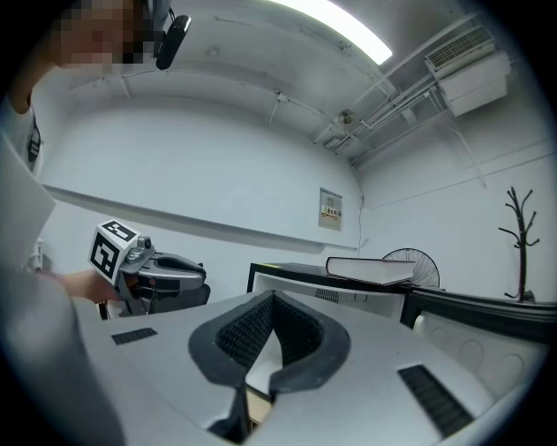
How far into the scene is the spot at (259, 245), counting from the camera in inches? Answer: 55.9 in.
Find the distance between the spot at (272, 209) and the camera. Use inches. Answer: 55.7 in.
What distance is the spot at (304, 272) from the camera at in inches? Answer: 12.5 in.
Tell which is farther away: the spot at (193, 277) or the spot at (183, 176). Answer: The spot at (183, 176).
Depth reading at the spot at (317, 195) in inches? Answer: 66.2 in.
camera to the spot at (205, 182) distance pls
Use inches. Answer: 47.1 in.
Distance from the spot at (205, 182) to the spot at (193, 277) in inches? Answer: 50.6 in.
